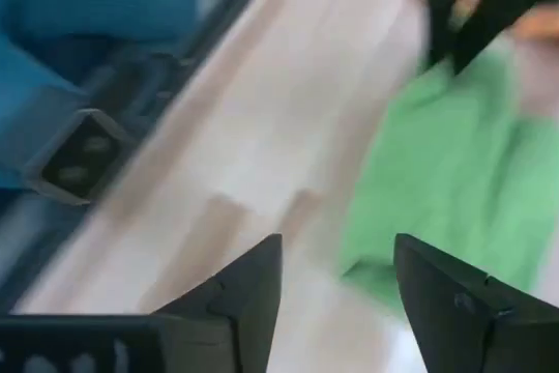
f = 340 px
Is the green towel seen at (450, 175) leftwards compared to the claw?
no
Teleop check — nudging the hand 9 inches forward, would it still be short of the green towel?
no
